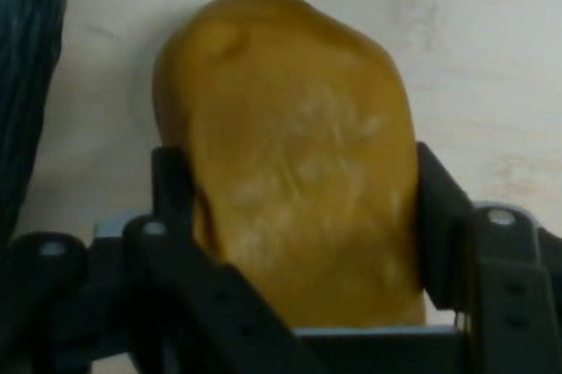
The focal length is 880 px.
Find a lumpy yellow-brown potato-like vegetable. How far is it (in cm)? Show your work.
Pixel: (284, 106)
Edge pixels: (190, 164), (414, 154)
Size in the image = √((414 − 190)² + (164 − 154)²) = 224 px
Physical size ≈ 4.4 cm
Depth = focal length × physical size ÷ size in the image = 880 × 4.4 ÷ 224 = 17.3 cm
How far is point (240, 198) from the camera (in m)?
0.17
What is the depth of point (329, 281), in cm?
16.3
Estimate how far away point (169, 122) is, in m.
0.19
